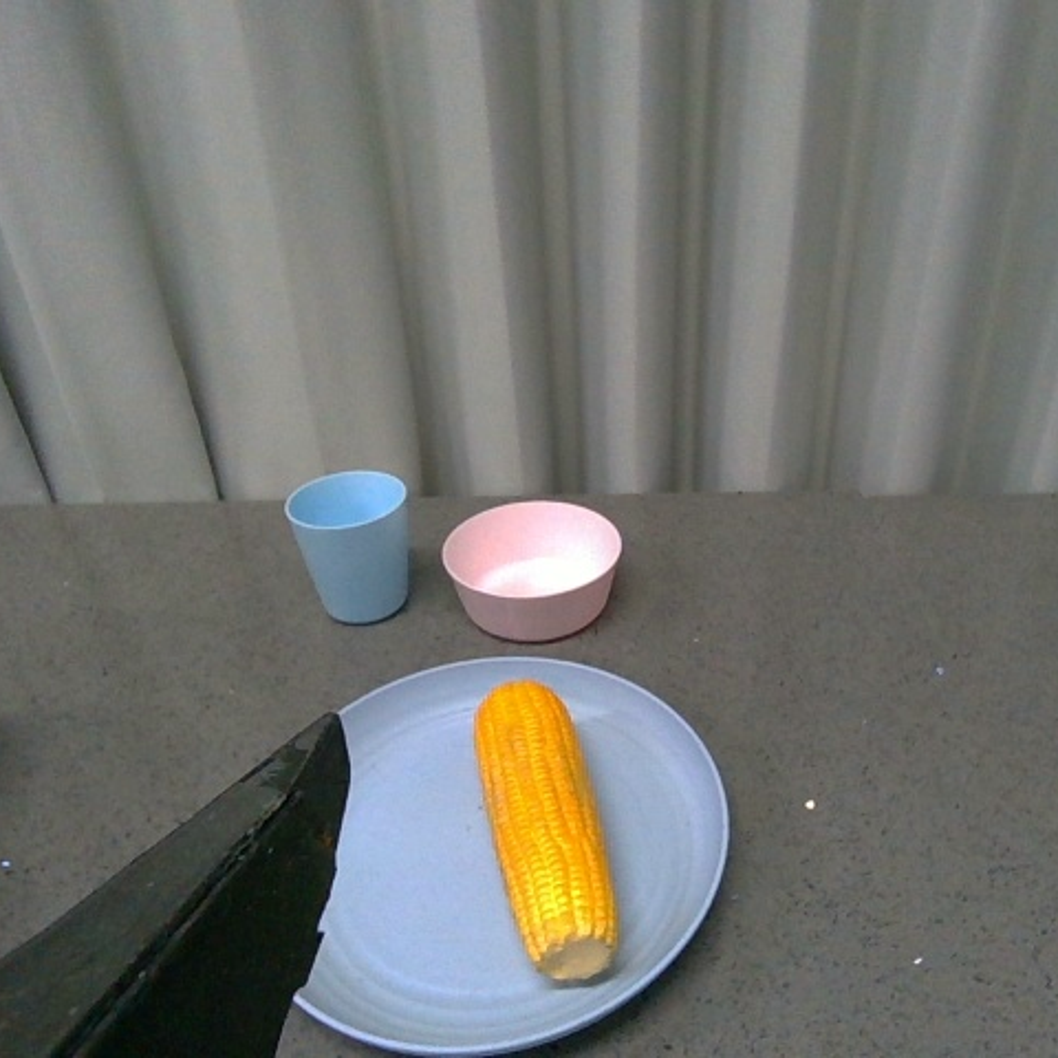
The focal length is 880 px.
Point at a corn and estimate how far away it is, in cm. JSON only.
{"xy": [538, 794], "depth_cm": 39.2}
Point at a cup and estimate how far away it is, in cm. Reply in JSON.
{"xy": [366, 574], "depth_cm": 56.6}
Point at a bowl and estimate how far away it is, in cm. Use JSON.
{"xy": [530, 563], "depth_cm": 63.8}
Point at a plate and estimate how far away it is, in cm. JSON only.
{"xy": [422, 970], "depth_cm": 36.5}
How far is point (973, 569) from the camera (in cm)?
63.6
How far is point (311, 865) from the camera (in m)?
0.089
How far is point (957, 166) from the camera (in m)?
0.620
